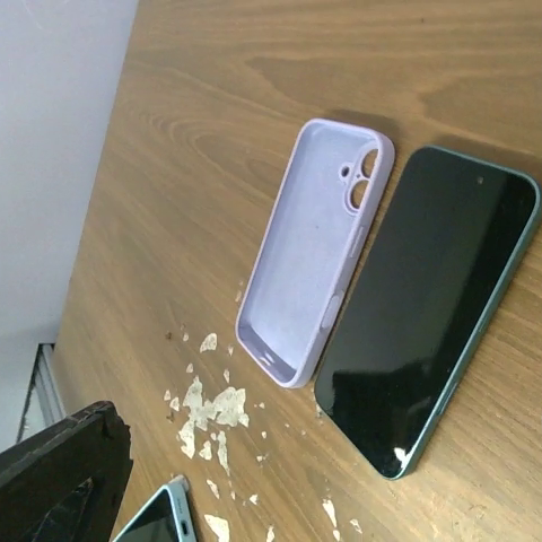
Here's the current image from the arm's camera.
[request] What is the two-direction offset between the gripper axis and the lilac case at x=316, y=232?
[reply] Left: 0.011m / down: 0.022m.
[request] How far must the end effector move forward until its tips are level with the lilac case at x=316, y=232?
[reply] 0.173m.
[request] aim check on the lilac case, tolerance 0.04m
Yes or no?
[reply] Yes.
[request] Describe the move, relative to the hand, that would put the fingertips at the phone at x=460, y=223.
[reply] Right: 0.053m / up: 0.008m / forward: 0.107m.
